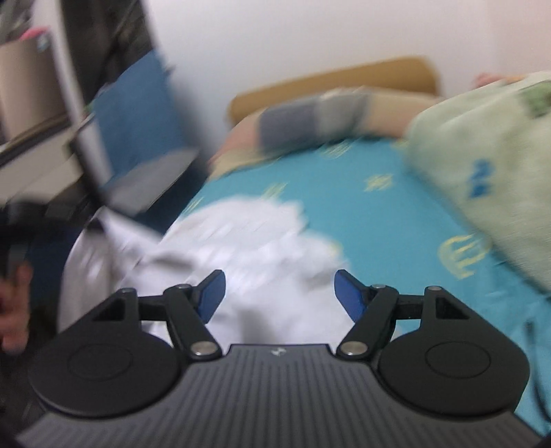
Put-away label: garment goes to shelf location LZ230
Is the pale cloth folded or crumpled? Loosely crumpled
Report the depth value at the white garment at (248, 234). 36.6cm
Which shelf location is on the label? The label gives shelf location LZ230.
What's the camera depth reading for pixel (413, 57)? 78.2cm
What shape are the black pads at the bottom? Round
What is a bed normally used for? It is used for sleeping or resting on.
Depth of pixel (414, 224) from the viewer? 31.3cm
